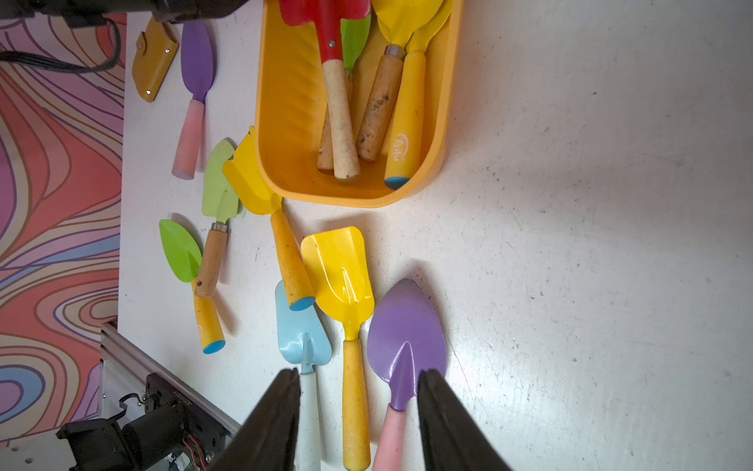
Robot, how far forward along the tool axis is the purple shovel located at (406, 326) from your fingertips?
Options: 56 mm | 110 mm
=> 110 mm
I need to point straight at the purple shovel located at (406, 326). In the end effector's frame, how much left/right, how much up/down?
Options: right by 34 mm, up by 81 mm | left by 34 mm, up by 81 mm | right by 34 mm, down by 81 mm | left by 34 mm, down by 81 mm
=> right by 34 mm, down by 81 mm
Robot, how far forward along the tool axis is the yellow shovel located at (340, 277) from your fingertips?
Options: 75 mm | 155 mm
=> 155 mm
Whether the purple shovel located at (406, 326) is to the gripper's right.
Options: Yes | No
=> Yes
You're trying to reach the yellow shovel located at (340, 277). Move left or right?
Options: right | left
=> left
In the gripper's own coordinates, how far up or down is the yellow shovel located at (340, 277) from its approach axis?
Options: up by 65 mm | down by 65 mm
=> down by 65 mm
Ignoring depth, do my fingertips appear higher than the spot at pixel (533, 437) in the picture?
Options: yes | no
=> yes
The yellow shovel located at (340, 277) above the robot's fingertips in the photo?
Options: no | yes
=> yes
